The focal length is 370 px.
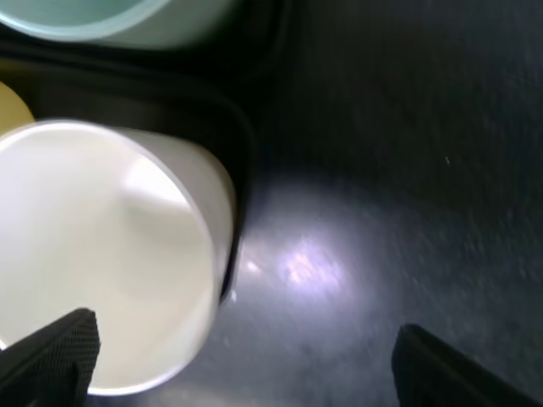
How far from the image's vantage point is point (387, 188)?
0.568 feet

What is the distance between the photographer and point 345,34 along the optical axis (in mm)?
159

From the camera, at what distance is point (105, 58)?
0.541 ft

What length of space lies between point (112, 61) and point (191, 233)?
0.286ft

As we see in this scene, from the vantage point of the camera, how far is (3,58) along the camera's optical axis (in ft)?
0.55

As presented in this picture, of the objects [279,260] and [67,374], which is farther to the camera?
[279,260]

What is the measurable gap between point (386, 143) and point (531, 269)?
0.294 ft

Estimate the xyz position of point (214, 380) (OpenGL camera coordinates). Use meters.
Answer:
(-0.032, -0.100, -0.205)

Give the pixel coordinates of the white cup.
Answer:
[77,249]

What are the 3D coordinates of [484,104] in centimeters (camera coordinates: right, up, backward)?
(8.9, 4.2, -16.3)

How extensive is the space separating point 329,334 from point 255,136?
0.11 m

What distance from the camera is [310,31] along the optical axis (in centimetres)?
15.9

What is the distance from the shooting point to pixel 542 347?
7.32 inches

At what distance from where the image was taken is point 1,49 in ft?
0.54

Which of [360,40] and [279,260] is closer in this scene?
[360,40]

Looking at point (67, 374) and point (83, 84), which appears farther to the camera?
point (83, 84)

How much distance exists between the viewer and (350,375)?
0.648 feet

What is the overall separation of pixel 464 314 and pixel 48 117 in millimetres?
224
